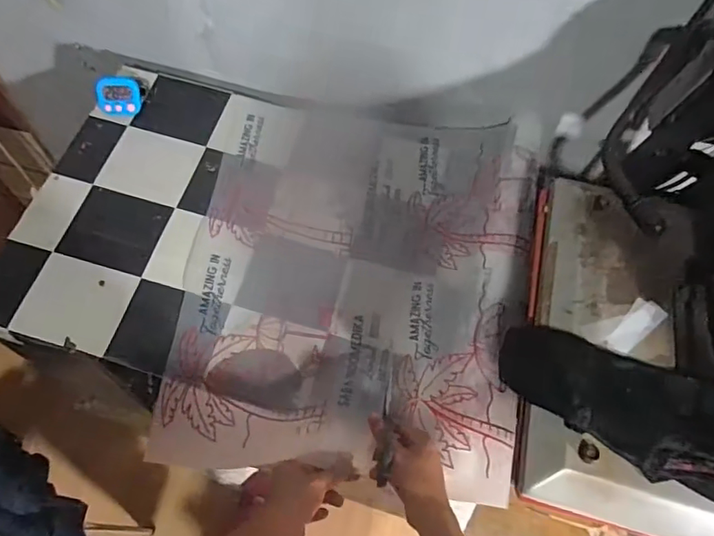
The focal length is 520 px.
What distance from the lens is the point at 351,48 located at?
0.844 metres

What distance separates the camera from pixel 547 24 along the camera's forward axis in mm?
773

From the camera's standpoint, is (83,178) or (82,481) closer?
(83,178)

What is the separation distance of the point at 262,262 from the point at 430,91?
40.5cm

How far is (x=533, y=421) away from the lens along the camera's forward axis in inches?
21.05

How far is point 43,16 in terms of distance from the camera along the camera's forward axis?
40.85 inches

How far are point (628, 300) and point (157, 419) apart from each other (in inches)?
22.98

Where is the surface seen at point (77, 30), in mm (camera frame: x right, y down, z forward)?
(-580, -492, 1042)

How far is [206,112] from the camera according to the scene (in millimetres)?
897

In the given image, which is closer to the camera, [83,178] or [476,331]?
[476,331]

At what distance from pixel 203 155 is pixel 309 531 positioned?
0.998 m

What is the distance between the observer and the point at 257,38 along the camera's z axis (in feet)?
2.918

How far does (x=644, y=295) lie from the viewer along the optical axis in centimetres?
60.9

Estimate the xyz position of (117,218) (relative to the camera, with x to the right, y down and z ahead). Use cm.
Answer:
(-37.2, -7.7, 78.4)

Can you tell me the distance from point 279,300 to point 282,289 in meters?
0.019

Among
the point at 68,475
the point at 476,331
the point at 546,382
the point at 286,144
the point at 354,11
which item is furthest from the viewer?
the point at 68,475

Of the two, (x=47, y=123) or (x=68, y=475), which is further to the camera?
(x=68, y=475)

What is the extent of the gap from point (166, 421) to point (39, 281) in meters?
0.283

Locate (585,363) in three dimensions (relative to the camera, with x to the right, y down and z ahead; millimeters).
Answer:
(222, 93, 524)

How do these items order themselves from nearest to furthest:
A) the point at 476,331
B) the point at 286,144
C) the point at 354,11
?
the point at 476,331 → the point at 354,11 → the point at 286,144

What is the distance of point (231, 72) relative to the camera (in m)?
0.985

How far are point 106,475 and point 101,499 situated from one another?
0.187 ft

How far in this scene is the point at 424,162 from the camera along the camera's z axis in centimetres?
88.8
